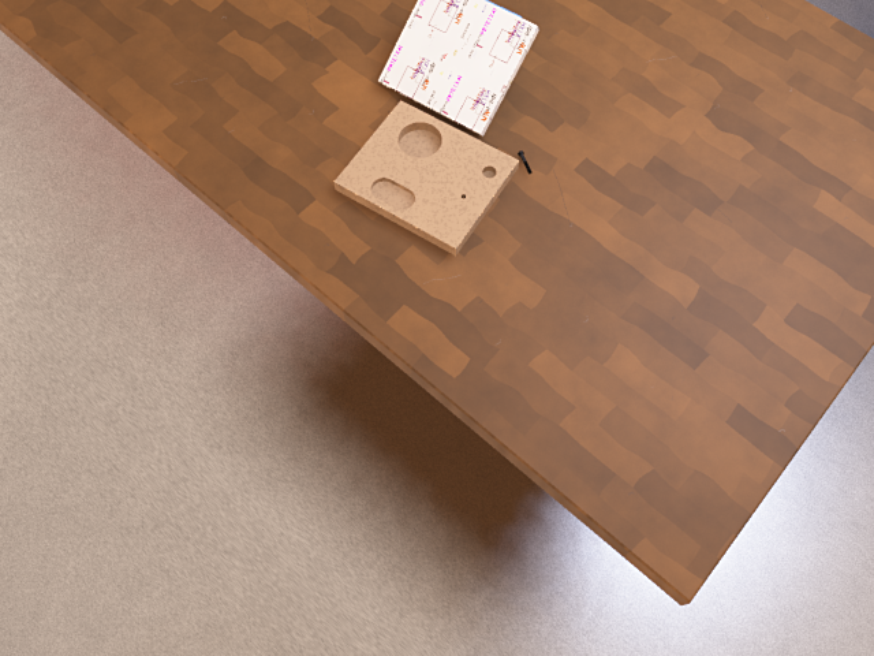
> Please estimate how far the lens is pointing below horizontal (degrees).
66
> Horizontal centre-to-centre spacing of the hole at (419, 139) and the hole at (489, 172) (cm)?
8.4
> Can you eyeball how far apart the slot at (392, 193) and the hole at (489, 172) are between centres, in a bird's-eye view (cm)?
10.4
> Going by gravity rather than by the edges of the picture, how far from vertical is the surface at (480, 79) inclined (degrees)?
59
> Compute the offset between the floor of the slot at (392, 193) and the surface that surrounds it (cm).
0.6
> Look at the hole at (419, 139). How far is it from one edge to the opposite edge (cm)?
4.7
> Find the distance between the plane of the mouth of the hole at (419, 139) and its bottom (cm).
1.3
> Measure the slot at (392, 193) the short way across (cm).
2.7
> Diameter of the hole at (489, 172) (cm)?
1.5
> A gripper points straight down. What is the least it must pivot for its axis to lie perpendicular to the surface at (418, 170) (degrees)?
0
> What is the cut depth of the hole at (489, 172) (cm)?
0.8
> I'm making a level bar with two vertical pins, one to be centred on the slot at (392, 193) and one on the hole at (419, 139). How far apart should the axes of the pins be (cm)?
7.3
